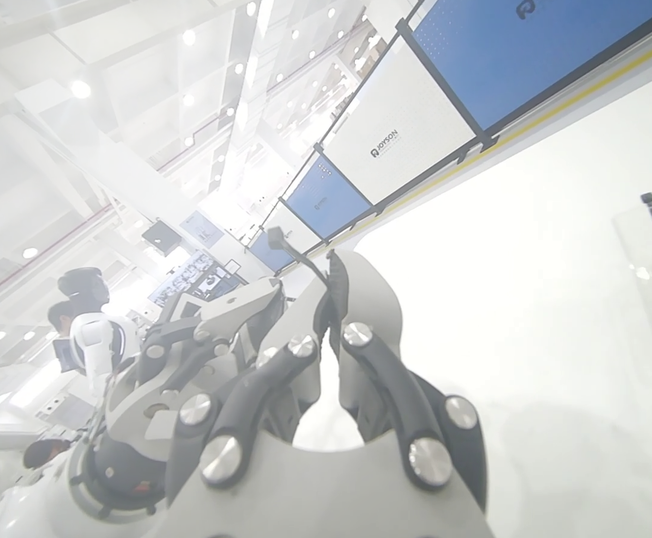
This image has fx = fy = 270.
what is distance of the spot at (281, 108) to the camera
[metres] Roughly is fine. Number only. 5.5
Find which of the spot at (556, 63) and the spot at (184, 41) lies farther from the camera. spot at (184, 41)
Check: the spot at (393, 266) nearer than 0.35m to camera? no
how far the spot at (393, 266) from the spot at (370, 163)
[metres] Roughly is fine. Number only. 2.3
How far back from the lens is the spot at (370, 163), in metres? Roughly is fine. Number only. 2.5
